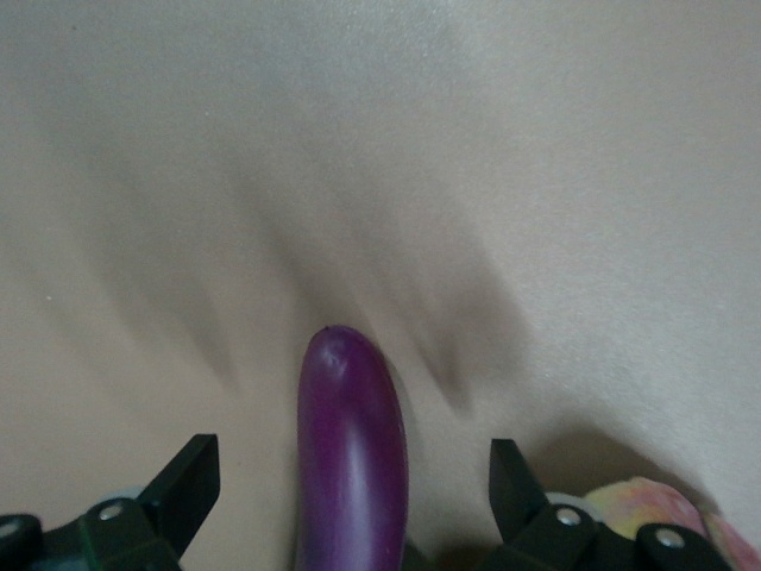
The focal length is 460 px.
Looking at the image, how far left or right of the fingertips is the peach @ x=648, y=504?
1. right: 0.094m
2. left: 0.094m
1
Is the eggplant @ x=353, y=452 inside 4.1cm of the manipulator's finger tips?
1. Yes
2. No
1
